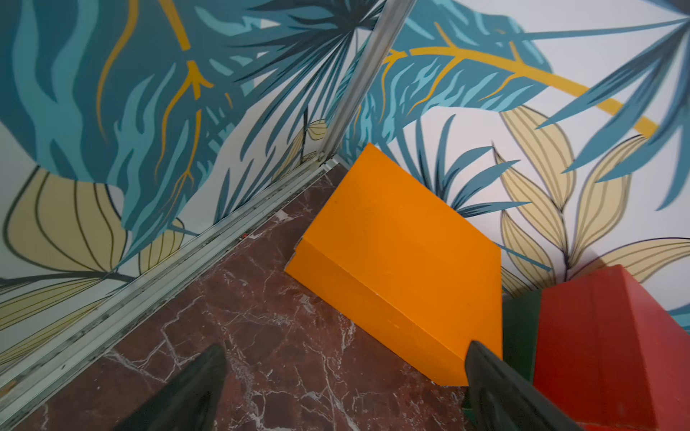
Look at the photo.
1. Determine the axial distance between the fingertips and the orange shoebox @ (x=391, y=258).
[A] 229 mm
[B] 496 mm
[A]
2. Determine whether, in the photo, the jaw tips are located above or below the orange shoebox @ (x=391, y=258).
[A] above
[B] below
[B]
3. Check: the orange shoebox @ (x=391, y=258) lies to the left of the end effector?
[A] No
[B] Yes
[A]
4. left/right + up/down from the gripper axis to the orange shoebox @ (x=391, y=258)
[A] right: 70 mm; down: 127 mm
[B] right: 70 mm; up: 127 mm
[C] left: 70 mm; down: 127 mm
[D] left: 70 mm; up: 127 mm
[A]
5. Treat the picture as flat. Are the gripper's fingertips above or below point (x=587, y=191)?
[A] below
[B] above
[A]
